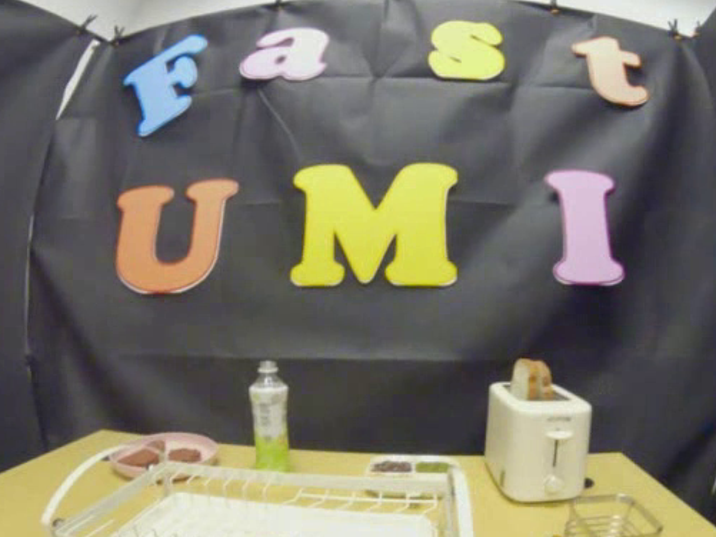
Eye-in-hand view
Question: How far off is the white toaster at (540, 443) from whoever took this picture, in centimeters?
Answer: I'd estimate 54.9 centimeters.

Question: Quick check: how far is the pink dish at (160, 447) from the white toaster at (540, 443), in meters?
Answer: It comes to 0.655 meters.

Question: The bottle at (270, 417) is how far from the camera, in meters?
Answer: 0.676 meters.

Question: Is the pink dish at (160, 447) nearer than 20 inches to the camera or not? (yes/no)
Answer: no

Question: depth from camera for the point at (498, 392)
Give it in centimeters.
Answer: The point at (498, 392) sits about 70.4 centimeters away.

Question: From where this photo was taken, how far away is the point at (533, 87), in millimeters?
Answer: Roughly 1046 millimeters from the viewpoint.

